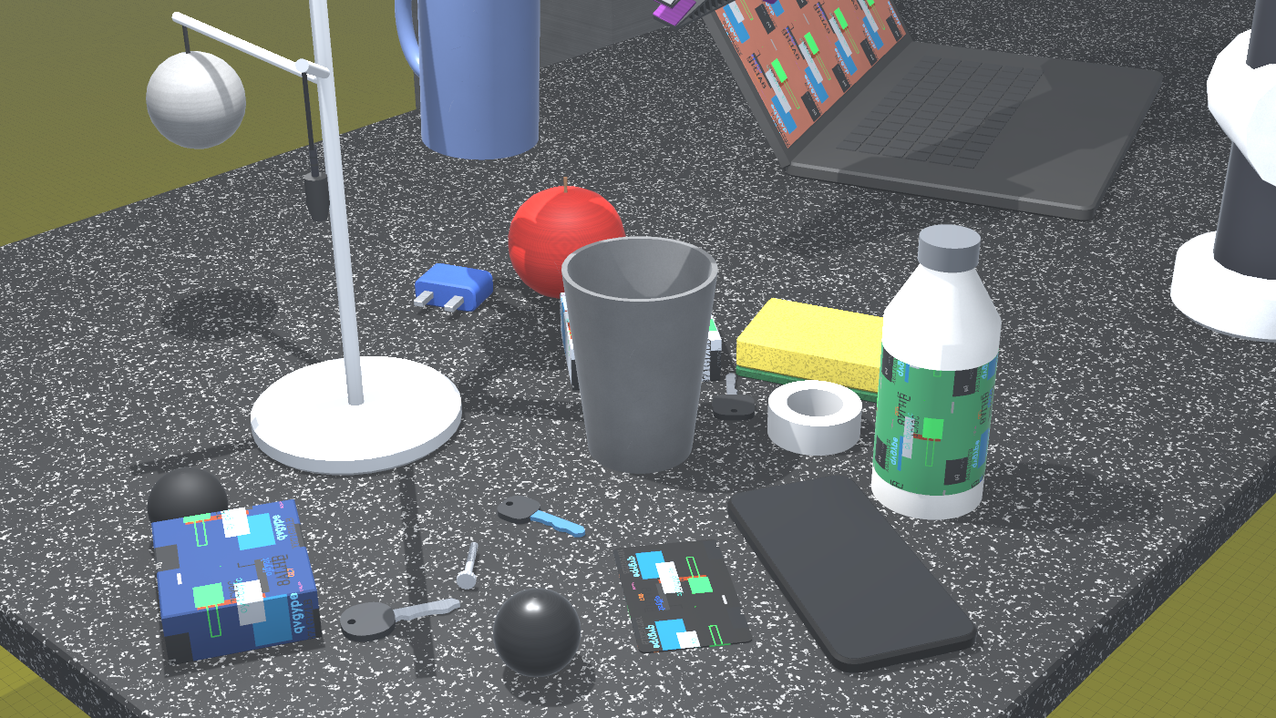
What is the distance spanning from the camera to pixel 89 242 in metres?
1.18

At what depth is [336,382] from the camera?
0.96 m

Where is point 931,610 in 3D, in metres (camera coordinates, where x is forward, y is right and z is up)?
(0.777, 0.138, -0.119)

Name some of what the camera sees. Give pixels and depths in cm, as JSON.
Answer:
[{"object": "box", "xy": [234, 581], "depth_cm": 76.5}]

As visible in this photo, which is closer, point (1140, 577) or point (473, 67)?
point (1140, 577)

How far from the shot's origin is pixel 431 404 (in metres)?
0.94

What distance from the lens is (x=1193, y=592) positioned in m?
1.89

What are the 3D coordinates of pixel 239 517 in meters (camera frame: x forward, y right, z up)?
(0.813, -0.197, -0.079)

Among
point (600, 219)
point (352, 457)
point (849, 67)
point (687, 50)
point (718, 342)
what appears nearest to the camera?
point (352, 457)

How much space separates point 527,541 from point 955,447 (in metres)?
0.22

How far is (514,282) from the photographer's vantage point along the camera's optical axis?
1120 millimetres

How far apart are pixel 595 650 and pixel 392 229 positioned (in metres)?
0.52

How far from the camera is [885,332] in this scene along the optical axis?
0.84 metres

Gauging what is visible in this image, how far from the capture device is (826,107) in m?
1.37

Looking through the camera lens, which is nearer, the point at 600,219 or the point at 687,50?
the point at 600,219

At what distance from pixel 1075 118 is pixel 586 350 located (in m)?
0.67

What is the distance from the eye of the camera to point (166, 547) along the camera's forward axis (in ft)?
2.59

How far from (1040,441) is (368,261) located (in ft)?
1.59
